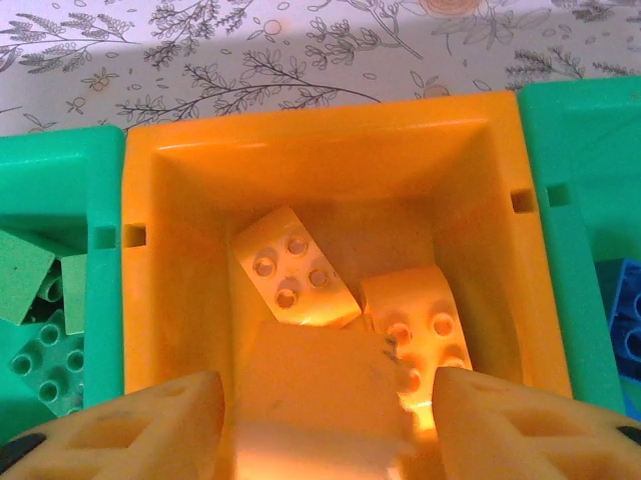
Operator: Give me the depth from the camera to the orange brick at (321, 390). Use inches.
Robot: It's 3.6 in away.
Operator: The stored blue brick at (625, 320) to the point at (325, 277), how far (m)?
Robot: ~0.125 m
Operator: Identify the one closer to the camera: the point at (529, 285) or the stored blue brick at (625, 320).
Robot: The point at (529, 285) is closer to the camera.
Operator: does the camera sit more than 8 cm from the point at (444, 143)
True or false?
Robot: true
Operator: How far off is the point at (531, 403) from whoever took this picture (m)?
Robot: Its depth is about 0.071 m.
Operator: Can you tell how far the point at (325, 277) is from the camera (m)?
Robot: The depth is 0.164 m.
